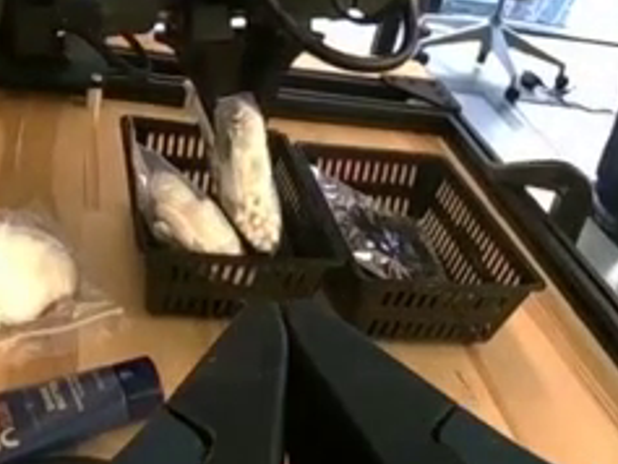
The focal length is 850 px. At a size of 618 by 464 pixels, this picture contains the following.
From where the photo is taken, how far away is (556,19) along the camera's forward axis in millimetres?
4005

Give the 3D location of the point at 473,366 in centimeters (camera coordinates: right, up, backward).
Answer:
(9.1, -7.5, -49.7)

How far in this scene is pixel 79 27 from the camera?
40.0 cm

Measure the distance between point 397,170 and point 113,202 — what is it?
19.6cm

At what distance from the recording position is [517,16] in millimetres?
3978

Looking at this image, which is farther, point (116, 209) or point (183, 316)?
point (116, 209)

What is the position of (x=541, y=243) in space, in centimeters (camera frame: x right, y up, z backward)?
(16.2, -0.7, -62.3)

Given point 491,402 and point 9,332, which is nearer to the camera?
point 9,332

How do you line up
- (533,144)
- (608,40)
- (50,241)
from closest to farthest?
(50,241)
(533,144)
(608,40)

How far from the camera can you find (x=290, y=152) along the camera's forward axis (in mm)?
548

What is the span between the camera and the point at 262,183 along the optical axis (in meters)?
0.470

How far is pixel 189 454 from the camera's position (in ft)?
0.216

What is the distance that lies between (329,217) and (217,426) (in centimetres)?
42.2

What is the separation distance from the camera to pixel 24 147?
0.583 m

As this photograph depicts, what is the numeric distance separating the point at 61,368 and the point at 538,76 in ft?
11.584

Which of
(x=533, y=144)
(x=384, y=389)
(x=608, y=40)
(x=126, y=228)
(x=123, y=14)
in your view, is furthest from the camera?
(x=608, y=40)

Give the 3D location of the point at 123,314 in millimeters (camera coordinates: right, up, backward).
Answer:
(-102, -45, -459)

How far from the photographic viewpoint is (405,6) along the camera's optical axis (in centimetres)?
45.0

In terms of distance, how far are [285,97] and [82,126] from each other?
18.4 centimetres

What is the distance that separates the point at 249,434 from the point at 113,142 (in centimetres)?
57.6

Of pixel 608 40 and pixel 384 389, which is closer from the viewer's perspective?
pixel 384 389

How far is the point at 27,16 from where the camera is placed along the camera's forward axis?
2.080 ft

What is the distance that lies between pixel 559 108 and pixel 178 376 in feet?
10.909
